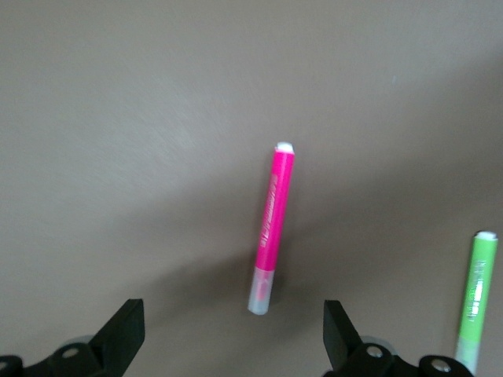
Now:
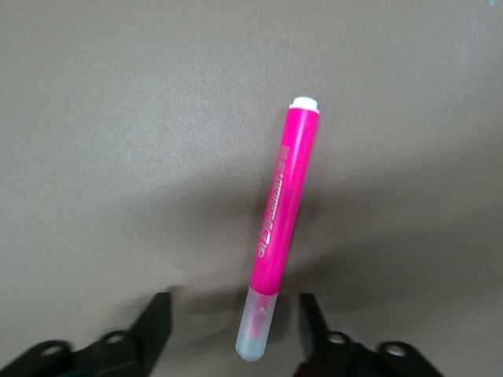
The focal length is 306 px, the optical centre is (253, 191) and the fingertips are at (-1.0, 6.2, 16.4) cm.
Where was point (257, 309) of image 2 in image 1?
[262, 281]
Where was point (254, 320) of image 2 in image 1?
[260, 288]
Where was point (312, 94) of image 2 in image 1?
[289, 140]
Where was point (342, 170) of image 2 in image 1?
[312, 191]
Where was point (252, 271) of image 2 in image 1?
[259, 255]
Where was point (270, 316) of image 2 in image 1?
[271, 285]
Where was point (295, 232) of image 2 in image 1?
[284, 231]
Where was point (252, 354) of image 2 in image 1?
[260, 311]
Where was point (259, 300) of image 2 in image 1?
[263, 274]
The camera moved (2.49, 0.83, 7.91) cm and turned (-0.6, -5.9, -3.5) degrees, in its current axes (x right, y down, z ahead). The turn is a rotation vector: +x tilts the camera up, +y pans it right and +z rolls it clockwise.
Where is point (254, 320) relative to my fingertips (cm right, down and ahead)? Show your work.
In image 1: (260, 288)
Lens distortion: small
With the camera's turn undone = (260, 288) rotated by (0.6, 5.9, 3.5) degrees = (286, 286)
Shift in y = 286 - 320 = -34 px
Pixels from centre = 286 - 191 = 95 px
Depth = (focal length * move down - pixels from centre * move ahead) / shift = (306 * 0.83 - 95 * 7.91) / (-34) = (253.98 - 751.45) / (-34) = -497.47 / (-34) = 14.6 cm
Right of the camera = (x - centre x) * depth / focal length = (254 - 253) * 14.6 / 306 = 0.0 cm
Down from the camera = (y - centre y) * depth / focal length = (320 - 191) * 14.6 / 306 = 6.2 cm
Offset = (right, down, depth) - fingertips = (0.0, 6.2, 14.6) - (-1.0, 6.2, 16.4) = (1.0, 0.0, -1.8) cm
Would closing now pinch that exact spot? yes
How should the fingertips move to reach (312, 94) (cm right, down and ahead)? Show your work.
In image 1: (289, 140)
Lens distortion: small
With the camera's turn undone = (289, 140) rotated by (0.6, 5.9, 3.5) degrees = (325, 139)
Shift in y = 139 - 94 = 45 px
Pixels from centre = 139 - 191 = -52 px
Depth = (focal length * move down - pixels from centre * move ahead) / shift = (306 * 0.83 - (-52) * 7.91) / 45 = (253.98 - (-411.32)) / 45 = 665.3 / 45 = 14.8 cm
Right of the camera = (x - centre x) * depth / focal length = (312 - 253) * 14.8 / 306 = 2.9 cm
Down from the camera = (y - centre y) * depth / focal length = (94 - 191) * 14.8 / 306 = -4.7 cm
Offset = (right, down, depth) - fingertips = (2.9, -4.7, 14.8) - (-1.0, 6.2, 16.4) = (3.9, -10.9, -1.6) cm
Would closing now pinch that exact spot? no
